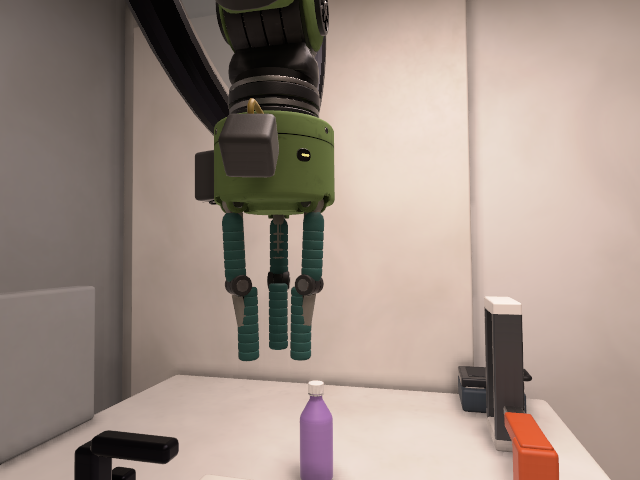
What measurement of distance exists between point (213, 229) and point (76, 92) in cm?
66.0

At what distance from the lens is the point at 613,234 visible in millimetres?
1250

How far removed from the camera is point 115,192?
5.331 feet

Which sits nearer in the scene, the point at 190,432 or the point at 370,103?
the point at 190,432

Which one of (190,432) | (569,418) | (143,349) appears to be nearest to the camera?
(190,432)

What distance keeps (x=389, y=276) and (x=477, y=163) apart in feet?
1.511

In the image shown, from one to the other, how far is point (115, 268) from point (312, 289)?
156.2 centimetres

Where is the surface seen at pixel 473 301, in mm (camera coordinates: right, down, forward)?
(490, 196, 1339)

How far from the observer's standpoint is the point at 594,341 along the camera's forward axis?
1.253 m

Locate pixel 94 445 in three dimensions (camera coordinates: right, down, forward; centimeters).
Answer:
(-28.8, 26.2, 53.5)

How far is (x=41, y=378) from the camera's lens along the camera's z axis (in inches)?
37.47

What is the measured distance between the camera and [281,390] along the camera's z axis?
1325 millimetres

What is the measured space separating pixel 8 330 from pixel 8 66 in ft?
2.647

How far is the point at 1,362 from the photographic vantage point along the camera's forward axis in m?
0.863

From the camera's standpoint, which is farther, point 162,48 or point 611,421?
point 611,421

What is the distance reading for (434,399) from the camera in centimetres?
123.2

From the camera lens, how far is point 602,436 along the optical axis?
124.0 cm

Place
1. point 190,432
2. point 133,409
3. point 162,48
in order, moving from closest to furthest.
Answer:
1. point 162,48
2. point 190,432
3. point 133,409

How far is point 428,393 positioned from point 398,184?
2.165 ft

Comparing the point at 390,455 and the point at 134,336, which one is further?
the point at 134,336

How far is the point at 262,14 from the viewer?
269 millimetres

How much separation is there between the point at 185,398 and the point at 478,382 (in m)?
0.847

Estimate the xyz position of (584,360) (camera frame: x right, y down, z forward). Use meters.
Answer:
(0.793, 0.361, 1.258)
